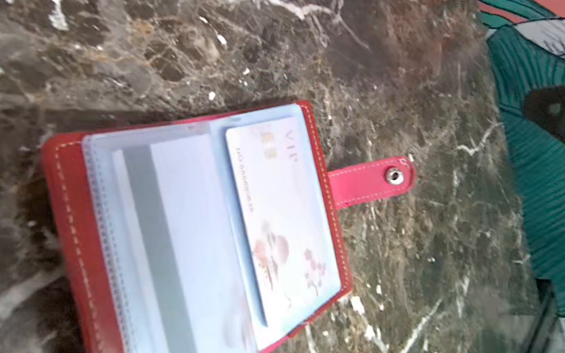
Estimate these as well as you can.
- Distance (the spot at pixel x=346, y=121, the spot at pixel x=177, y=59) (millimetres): 137
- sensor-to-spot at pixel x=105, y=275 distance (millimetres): 130
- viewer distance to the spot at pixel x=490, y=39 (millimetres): 677
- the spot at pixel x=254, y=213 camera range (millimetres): 194
